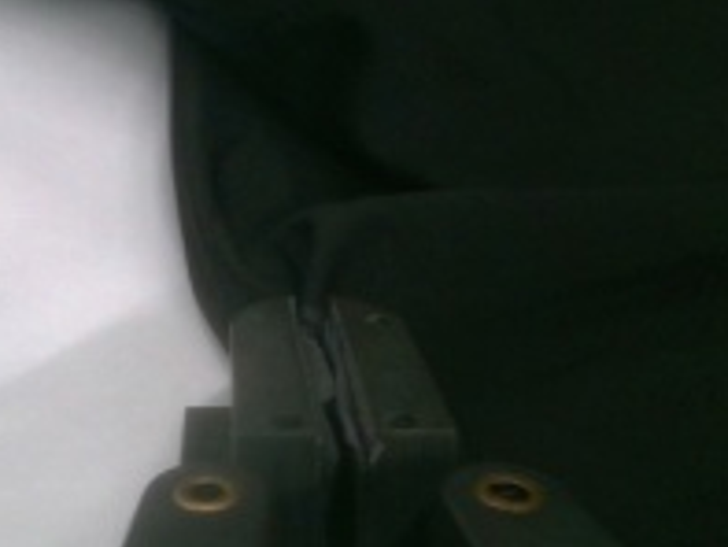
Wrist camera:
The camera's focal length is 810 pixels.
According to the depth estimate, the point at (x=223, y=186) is 109 mm from the camera.
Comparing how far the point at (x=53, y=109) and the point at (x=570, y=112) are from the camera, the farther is the point at (x=570, y=112).
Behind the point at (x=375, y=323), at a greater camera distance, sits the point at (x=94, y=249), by 23 mm.
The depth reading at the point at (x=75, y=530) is 95 mm.
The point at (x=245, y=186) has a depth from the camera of 110 mm.
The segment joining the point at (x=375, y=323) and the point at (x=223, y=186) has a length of 32 mm.
